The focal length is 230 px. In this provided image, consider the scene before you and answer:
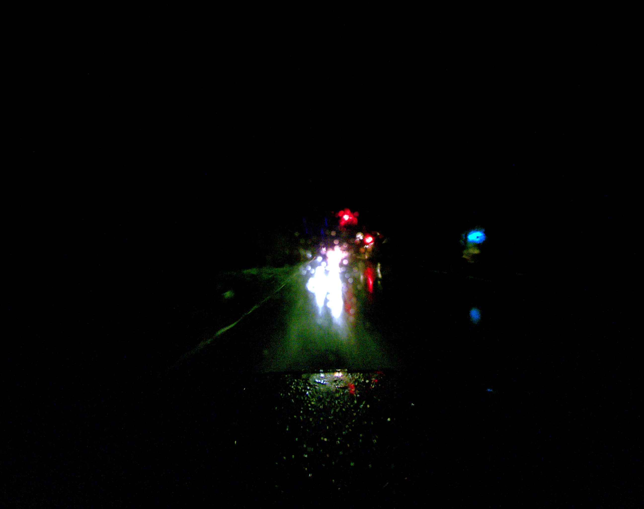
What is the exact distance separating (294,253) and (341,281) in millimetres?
19013

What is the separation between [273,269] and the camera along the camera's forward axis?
70.6 ft

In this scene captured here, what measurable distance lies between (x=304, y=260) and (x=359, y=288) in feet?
70.8

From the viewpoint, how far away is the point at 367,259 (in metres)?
32.5

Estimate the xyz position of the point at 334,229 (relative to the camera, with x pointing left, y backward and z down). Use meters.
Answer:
(-2.62, -51.12, -6.31)

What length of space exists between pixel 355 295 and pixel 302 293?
7.34 ft

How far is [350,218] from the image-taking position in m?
35.1

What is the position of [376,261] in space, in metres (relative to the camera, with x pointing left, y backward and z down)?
(-6.65, -28.15, 0.50)

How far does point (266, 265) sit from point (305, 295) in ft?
54.7

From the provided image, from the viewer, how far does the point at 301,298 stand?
327 inches

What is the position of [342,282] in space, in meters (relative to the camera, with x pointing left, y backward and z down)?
(-1.00, -12.03, 1.36)

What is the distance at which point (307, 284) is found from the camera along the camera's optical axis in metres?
11.6

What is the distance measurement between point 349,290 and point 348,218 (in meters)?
26.8

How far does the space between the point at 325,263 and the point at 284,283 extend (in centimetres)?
1161

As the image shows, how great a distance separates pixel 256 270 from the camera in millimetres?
21326

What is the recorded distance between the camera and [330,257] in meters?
25.1

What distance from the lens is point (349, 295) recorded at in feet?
28.5

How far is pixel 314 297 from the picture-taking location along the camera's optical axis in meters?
8.31
